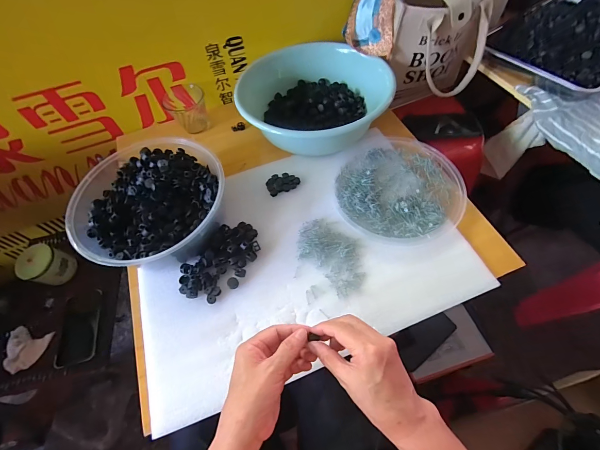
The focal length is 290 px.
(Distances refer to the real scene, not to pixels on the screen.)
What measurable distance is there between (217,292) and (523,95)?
0.713 meters

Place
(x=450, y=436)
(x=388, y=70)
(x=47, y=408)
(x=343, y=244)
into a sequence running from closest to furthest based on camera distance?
(x=450, y=436) < (x=343, y=244) < (x=388, y=70) < (x=47, y=408)

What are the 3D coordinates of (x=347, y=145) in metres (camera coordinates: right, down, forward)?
(0.098, -0.164, 0.589)

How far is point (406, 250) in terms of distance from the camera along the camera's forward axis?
474 millimetres

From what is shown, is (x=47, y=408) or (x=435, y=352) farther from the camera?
(x=47, y=408)

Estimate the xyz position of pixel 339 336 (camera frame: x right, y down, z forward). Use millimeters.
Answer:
(44, 125, 321)

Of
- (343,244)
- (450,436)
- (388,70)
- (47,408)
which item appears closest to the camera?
(450,436)

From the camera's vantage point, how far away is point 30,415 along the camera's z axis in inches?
36.07

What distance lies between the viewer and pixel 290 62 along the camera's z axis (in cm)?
64.6

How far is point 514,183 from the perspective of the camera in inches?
32.32

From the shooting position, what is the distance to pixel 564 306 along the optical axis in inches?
29.18

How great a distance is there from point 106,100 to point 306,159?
0.463 m

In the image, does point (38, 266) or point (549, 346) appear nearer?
point (38, 266)

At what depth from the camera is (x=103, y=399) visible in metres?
0.801

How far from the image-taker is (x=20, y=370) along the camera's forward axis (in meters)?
0.640

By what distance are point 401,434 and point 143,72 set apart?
76.8 centimetres

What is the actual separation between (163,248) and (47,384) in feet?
3.042

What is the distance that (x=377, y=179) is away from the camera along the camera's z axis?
1.813ft

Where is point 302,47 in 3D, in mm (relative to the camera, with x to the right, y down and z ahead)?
(6, -393, 633)

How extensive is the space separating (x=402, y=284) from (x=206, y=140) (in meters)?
0.542

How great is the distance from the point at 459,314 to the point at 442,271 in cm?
34.2

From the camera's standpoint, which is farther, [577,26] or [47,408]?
[47,408]

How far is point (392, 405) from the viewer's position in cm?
28.7
